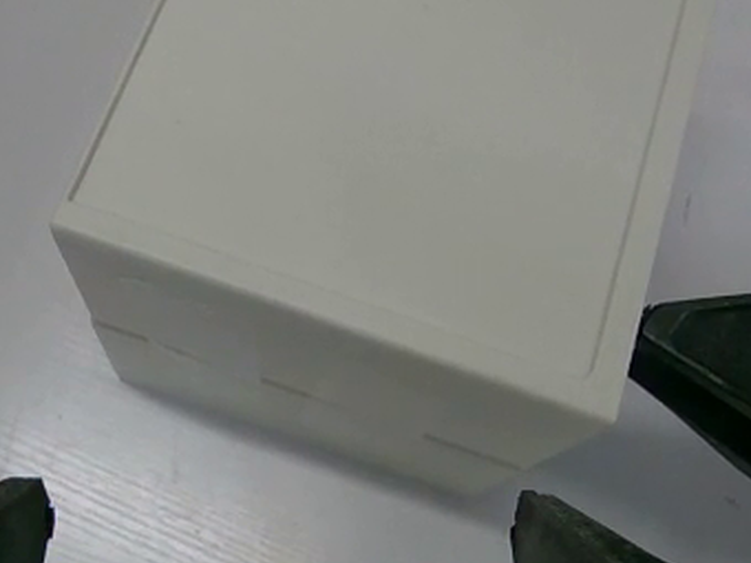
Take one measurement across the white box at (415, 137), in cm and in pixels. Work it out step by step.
Physical size ≈ 16.3 cm
Edge pixels: (130, 69), (665, 197)
Apparent size = √((665 − 130)² + (197 − 69)²) = 550 px
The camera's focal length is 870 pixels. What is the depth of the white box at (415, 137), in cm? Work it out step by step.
Depth = focal length × physical size ÷ apparent size = 870 × 16.3 ÷ 550 = 25.8 cm
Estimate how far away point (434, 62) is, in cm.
26.4
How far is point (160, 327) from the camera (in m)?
0.297
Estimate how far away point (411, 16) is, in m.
0.267
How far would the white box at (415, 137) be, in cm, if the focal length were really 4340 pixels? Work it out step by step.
Depth = focal length × physical size ÷ apparent size = 4340 × 16.3 ÷ 550 = 128.6 cm
